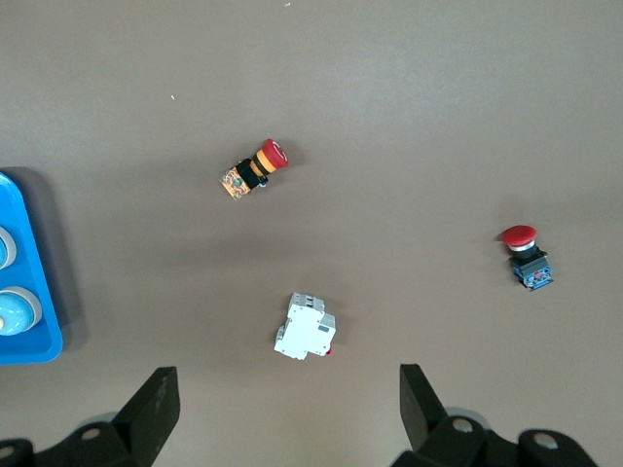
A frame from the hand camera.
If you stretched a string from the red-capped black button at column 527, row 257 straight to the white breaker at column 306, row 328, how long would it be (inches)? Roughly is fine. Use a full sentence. A string stretched from the red-capped black button at column 527, row 257 to the white breaker at column 306, row 328 would measure 11 in.
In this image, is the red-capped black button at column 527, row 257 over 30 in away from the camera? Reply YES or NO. NO
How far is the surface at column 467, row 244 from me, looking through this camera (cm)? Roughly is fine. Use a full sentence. The surface at column 467, row 244 is at a depth of 49 cm.
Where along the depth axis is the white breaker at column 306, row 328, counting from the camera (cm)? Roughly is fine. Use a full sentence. The white breaker at column 306, row 328 lies at roughly 49 cm from the camera.
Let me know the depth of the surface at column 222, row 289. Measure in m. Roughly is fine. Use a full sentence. From the viewpoint of this photo, the surface at column 222, row 289 is 0.51 m away.
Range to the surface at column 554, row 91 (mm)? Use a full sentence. The surface at column 554, row 91 lies at roughly 428 mm from the camera.
